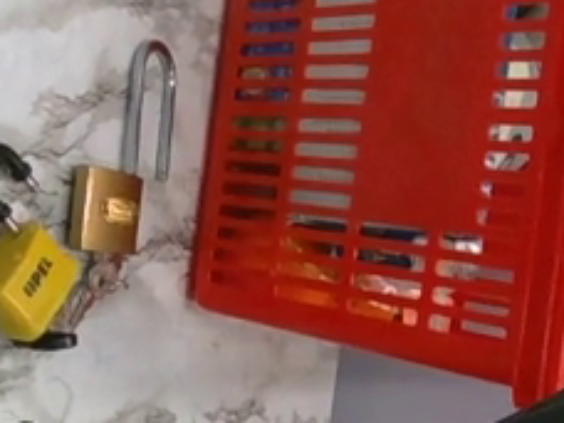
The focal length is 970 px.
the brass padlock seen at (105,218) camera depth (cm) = 52.6
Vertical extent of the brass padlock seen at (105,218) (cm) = 1.6
